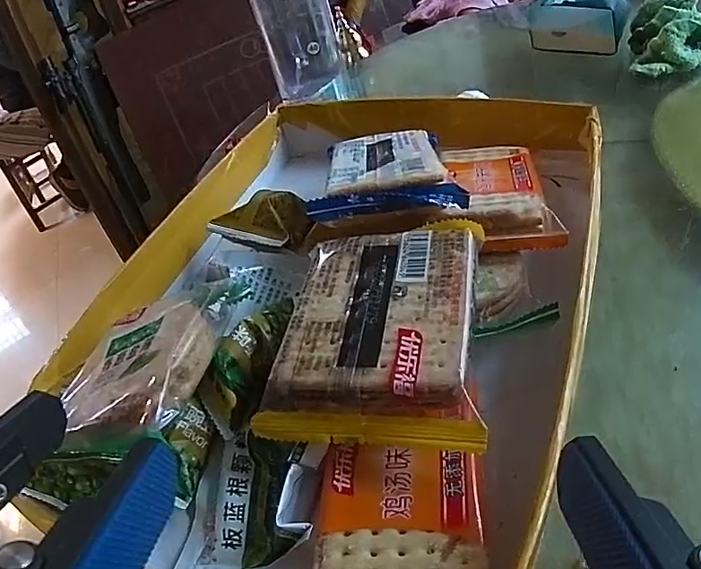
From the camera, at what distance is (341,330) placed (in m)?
0.198

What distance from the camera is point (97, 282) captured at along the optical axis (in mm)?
1819

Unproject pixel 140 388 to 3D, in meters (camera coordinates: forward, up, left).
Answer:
(0.190, -0.038, 0.077)

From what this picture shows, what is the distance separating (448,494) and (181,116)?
1276mm

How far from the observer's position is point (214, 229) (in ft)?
1.018

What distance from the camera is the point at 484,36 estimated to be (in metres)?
0.549

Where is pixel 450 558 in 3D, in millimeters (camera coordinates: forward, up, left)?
(156, -85, -31)

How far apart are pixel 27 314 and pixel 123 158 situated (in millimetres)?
920

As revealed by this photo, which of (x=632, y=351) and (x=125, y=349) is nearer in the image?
(x=125, y=349)

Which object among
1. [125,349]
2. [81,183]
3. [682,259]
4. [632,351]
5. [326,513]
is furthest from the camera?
[81,183]

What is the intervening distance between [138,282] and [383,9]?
1293mm

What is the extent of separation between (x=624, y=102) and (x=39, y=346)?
182.0 centimetres

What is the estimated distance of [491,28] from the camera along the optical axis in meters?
0.566

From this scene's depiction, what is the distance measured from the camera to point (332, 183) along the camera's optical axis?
25.3cm

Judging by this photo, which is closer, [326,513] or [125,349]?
[326,513]

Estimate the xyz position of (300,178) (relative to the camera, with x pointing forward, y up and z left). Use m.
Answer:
(0.383, 0.074, 0.035)

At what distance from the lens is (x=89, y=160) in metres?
1.253

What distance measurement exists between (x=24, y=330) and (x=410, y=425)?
77.71 inches

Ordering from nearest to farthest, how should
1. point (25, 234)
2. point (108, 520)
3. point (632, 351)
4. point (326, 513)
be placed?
point (108, 520) → point (326, 513) → point (632, 351) → point (25, 234)

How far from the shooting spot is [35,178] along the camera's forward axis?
235.2 cm

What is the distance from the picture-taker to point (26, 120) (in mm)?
1841

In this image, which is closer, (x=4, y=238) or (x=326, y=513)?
(x=326, y=513)

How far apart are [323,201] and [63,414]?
0.466ft
